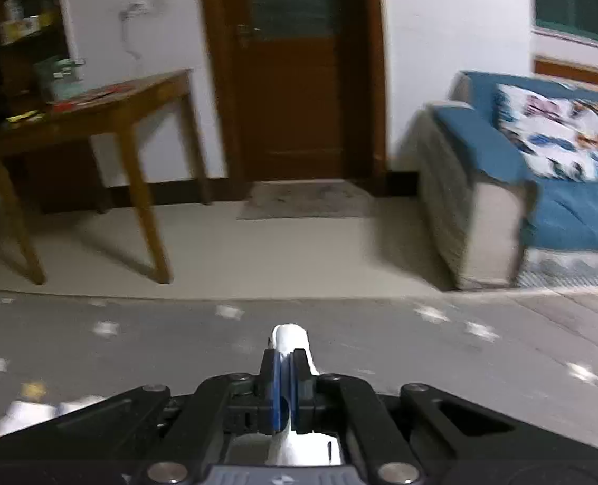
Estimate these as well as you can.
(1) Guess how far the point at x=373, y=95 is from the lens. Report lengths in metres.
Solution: Approx. 1.8 m.
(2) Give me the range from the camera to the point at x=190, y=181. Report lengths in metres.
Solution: Approx. 2.1 m.
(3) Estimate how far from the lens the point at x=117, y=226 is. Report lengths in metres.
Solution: Approx. 2.0 m.
